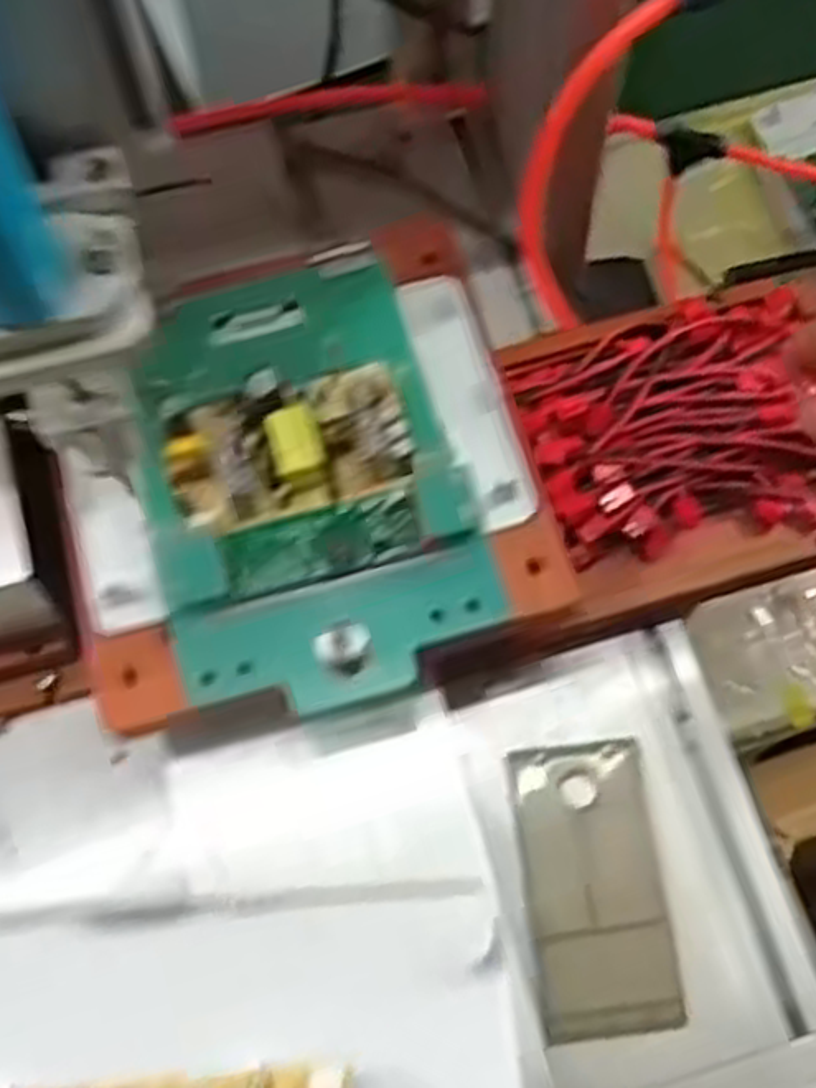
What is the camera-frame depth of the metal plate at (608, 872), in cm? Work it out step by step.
Opposite edges: (574, 744), (618, 1036)
True size across the line of sight ~ 12.5 cm
Apparent size = sqrt((618 - 574)**2 + (1036 - 744)**2) = 295 px
Focal length ~ 1190 px
Depth = focal length * true size / apparent size = 1190 * 12.5 / 295 = 50.4 cm
